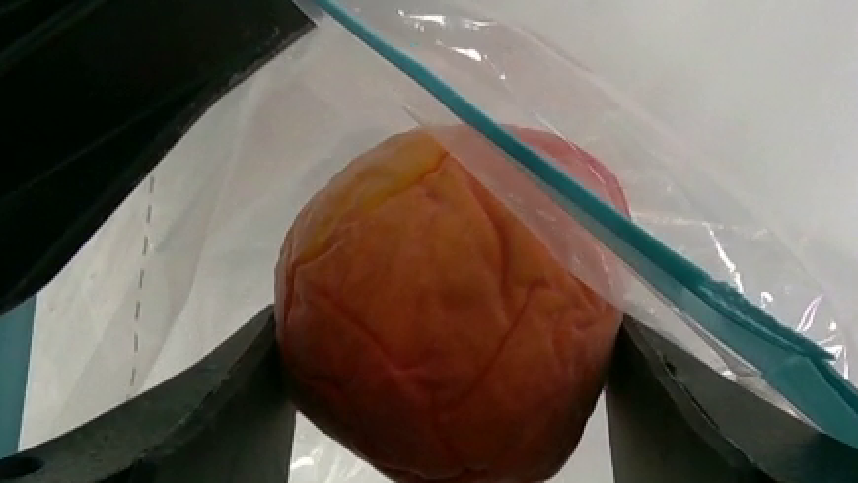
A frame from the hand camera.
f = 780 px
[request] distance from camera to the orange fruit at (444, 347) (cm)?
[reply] approximately 10.7 cm
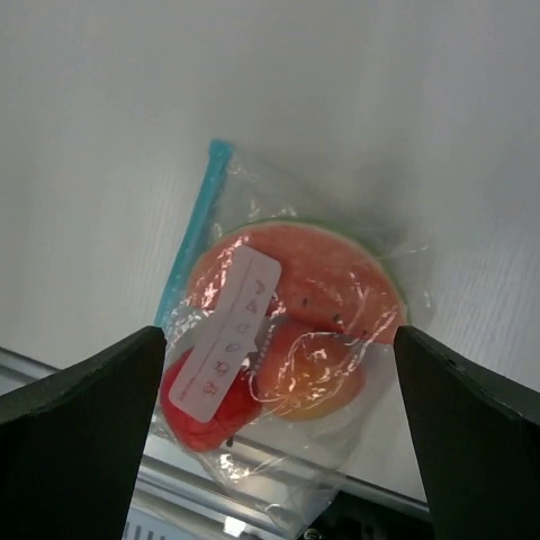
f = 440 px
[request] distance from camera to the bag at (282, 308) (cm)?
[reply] approximately 26.7 cm
